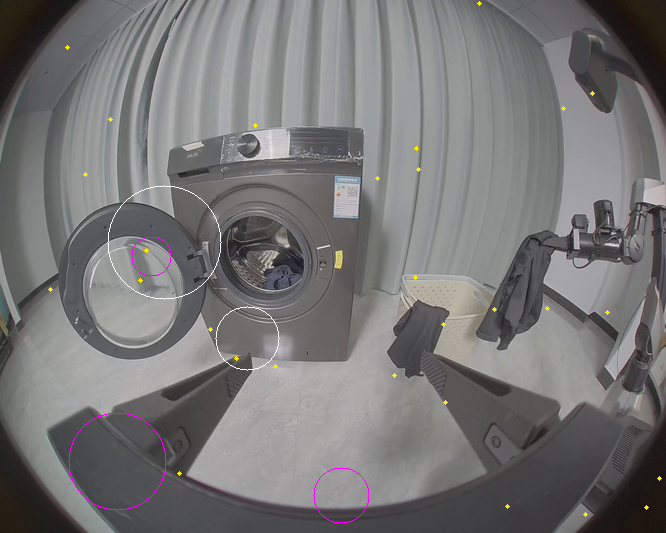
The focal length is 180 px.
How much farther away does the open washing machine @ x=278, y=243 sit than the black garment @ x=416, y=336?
11.6in
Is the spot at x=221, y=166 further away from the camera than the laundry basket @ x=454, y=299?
No
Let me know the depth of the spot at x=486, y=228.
43.6in
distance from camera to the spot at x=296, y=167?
16.4in
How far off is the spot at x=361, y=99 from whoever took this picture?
30.6in
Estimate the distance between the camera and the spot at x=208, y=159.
15.3in
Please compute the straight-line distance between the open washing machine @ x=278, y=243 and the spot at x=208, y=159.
18.8in
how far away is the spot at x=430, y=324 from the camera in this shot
19.8in
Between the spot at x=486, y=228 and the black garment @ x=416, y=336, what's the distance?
47.1in
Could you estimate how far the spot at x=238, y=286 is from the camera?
23.0in
